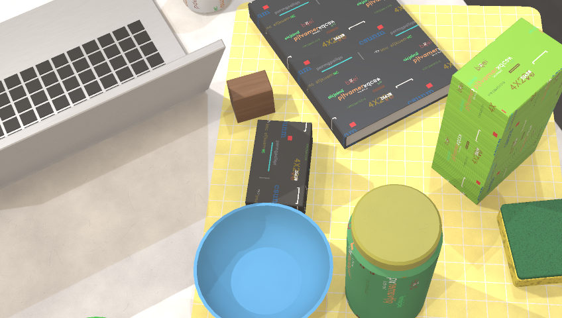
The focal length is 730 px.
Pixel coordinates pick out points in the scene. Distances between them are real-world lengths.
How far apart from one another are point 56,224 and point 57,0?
299mm

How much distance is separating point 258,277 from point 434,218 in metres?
0.208

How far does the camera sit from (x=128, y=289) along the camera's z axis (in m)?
0.696

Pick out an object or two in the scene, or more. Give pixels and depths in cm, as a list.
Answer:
- block [251, 96]: 75.2 cm
- bowl [263, 264]: 69.7 cm
- jar [392, 252]: 53.7 cm
- box [498, 109]: 58.9 cm

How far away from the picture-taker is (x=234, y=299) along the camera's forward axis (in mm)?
679

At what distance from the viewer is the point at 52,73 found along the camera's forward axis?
0.821m

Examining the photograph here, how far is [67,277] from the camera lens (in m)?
0.707

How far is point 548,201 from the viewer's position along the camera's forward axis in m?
0.687

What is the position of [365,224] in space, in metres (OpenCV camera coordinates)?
(0.064, 0.049, 0.550)

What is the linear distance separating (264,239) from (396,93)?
21.0cm

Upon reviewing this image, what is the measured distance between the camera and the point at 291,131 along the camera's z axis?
731mm

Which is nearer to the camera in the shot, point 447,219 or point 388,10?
point 447,219

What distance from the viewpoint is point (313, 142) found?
30.21 inches

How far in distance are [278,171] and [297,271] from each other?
9.8cm

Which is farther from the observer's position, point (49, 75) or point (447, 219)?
point (49, 75)

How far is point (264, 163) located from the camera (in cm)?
71.4

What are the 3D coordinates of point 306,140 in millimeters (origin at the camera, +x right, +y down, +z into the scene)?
(25, -19, 725)

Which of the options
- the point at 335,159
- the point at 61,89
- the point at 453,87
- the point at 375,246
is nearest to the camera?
the point at 375,246
